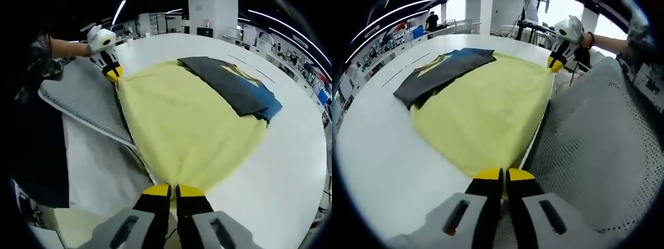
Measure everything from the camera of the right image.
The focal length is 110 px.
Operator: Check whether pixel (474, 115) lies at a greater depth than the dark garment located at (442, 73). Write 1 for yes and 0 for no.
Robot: 0
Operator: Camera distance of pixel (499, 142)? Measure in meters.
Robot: 0.142
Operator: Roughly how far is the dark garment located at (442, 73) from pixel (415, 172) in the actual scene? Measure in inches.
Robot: 9.4
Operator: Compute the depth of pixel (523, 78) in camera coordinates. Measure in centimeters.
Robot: 24.9
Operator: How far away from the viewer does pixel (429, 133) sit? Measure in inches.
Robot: 5.4
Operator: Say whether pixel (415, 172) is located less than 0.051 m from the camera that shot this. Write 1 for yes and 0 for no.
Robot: 0
